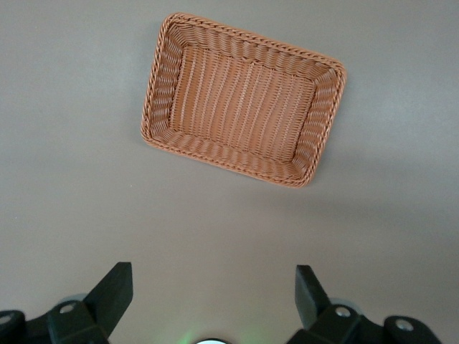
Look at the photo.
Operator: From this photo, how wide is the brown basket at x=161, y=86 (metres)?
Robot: About 0.25 metres across.
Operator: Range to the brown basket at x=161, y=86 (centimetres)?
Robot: The camera is 53 centimetres from the brown basket at x=161, y=86.
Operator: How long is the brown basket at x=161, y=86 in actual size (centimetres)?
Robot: It measures roughly 34 centimetres.
